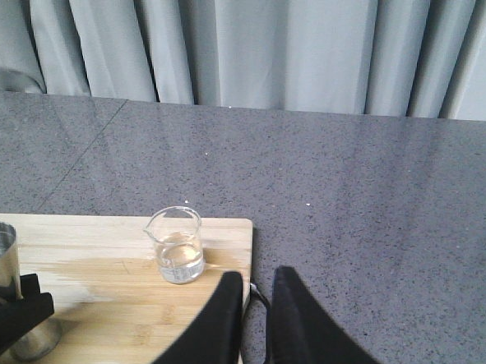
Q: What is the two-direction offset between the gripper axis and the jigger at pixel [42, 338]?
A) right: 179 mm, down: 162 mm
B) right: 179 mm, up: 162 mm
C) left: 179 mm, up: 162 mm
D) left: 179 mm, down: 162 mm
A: D) left: 179 mm, down: 162 mm
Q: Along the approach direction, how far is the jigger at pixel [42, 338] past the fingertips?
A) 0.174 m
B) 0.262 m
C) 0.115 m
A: A) 0.174 m
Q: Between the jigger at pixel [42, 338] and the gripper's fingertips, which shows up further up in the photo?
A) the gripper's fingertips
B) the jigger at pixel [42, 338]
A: A) the gripper's fingertips
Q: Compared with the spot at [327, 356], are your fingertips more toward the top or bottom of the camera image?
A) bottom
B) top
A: B) top
